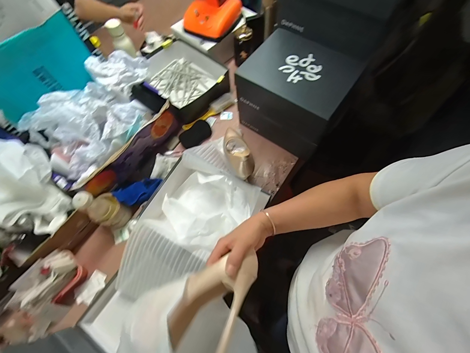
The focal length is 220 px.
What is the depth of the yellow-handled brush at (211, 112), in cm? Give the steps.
Edge pixels: (182, 128), (233, 97)
Real size across the view ≈ 22.6 cm
Size in pixels = √((233 - 182)² + (128 - 97)²) = 60 px
Distance = focal length × real size / size in pixels = 220 × 22.6 / 60 = 82.9 cm
